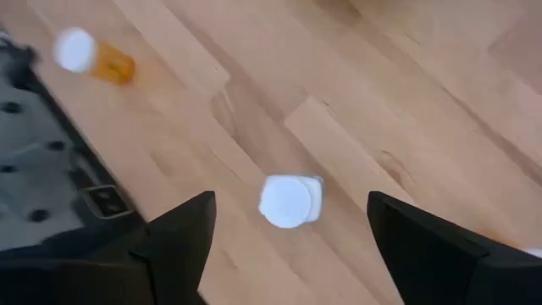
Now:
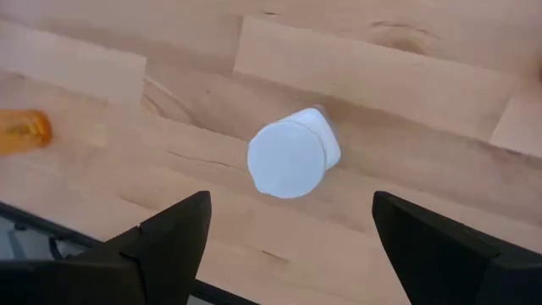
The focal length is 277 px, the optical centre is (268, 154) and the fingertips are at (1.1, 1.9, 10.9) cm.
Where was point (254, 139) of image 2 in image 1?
[273, 178]
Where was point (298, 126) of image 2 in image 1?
[305, 187]
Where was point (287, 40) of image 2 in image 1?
[327, 127]
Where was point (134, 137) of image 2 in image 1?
[187, 121]
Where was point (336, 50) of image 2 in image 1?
[353, 152]
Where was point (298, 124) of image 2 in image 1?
[306, 185]
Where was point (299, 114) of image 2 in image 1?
[308, 179]
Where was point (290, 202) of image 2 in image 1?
[267, 228]
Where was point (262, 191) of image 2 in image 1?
[263, 210]
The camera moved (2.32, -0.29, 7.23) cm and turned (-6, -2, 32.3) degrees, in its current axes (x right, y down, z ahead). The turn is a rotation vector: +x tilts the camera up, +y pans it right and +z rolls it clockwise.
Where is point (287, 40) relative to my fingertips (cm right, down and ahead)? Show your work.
Match in image 1: (327, 127)
Lens distortion: small
Corrected for the turn = (327, 127) rotated by (6, 2, -32.3) degrees = (306, 67)
Disparity in y = 67 - 40 = 27 px
Pixels from centre = 67 - 154 = -87 px
Depth = (focal length * move down - pixels from centre * move ahead) / disparity = (277 * (-0.29) - (-87) * 7.23) / 27 = (-80.33 - (-629.01)) / 27 = 548.68 / 27 = 20.3 cm
Right of the camera = (x - centre x) * depth / focal length = (287 - 268) * 20.3 / 277 = 1.4 cm
Down from the camera = (y - centre y) * depth / focal length = (40 - 154) * 20.3 / 277 = -8.4 cm
From the fingertips = (right, down, depth) - fingertips = (1.4, -8.4, 20.3) - (1.1, 1.9, 10.9) = (0.3, -10.3, 9.4) cm
Between the fingers? no
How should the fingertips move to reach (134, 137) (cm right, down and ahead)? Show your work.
Match in image 1: (187, 121)
Lens distortion: small
Corrected for the turn = (187, 121) rotated by (6, 2, -32.3) degrees = (183, 139)
Disparity in x = 183 - 134 = 49 px
Pixels from centre = 183 - 268 = -85 px
Depth = (focal length * move right - pixels from centre * move ahead) / disparity = (277 * 2.32 - (-85) * 7.23) / 49 = (642.64 - (-614.55)) / 49 = 1257.19 / 49 = 25.7 cm
Right of the camera = (x - centre x) * depth / focal length = (134 - 268) * 25.7 / 277 = -12.4 cm
Down from the camera = (y - centre y) * depth / focal length = (137 - 154) * 25.7 / 277 = -1.6 cm
From the fingertips = (right, down, depth) - fingertips = (-12.4, -1.6, 25.7) - (1.1, 1.9, 10.9) = (-13.5, -3.5, 14.8) cm
Between the fingers? no
